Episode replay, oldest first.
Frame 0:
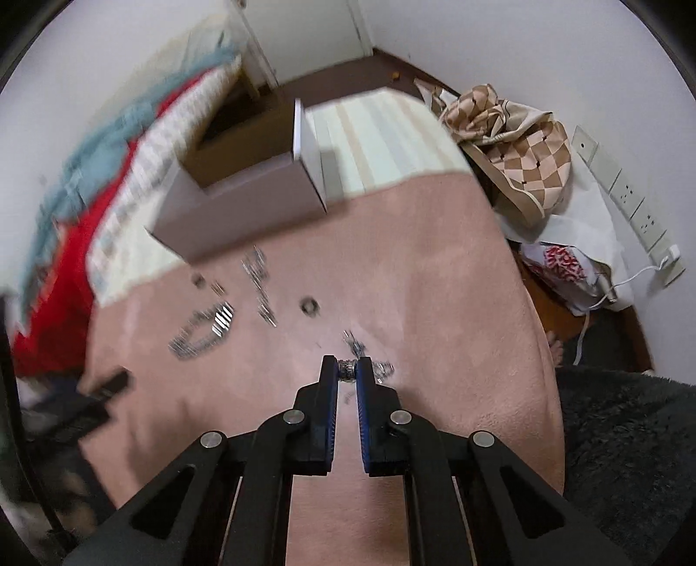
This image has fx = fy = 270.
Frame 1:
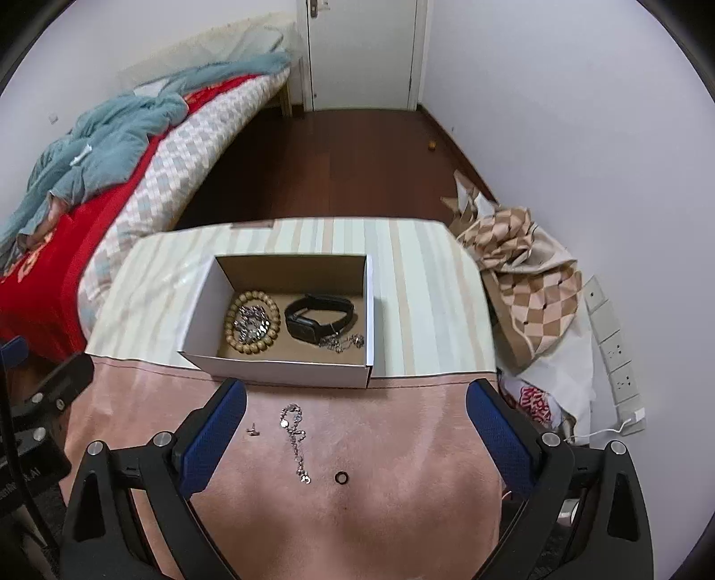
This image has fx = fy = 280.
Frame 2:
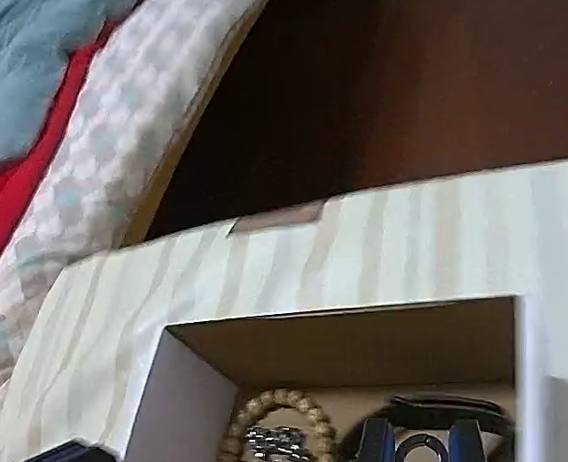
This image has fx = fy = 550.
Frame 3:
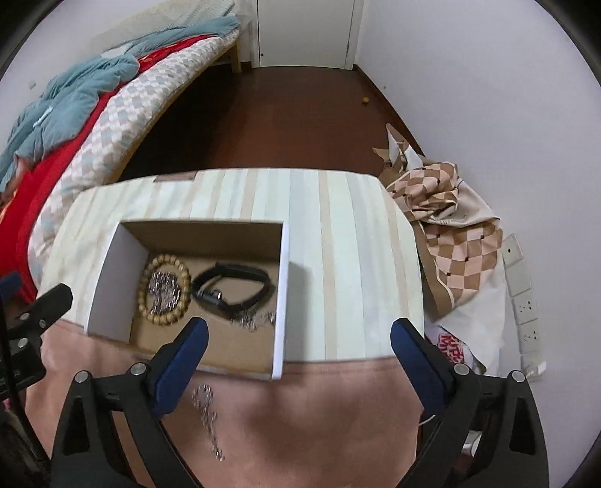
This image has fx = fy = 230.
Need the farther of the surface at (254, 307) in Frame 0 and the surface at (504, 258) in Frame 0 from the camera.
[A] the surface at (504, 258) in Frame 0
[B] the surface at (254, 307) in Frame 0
[B]

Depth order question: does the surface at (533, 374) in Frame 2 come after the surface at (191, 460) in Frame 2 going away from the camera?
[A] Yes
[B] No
[B]

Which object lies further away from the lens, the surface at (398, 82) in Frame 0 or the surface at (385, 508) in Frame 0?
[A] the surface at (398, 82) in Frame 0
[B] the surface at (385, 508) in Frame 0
[A]

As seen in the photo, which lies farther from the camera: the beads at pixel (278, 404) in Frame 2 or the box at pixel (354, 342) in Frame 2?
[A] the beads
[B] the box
[A]

